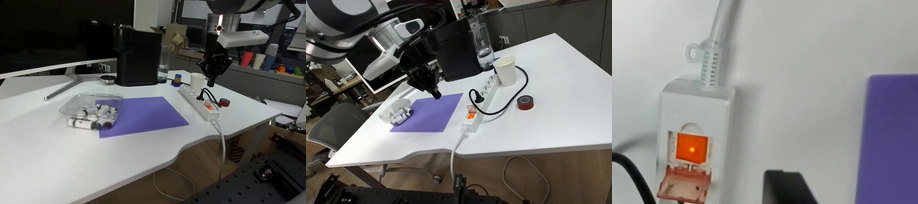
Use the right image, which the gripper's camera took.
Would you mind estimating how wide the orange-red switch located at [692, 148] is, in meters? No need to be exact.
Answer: 0.02 meters.
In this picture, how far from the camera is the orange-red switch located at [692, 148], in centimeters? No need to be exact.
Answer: 29 centimeters.
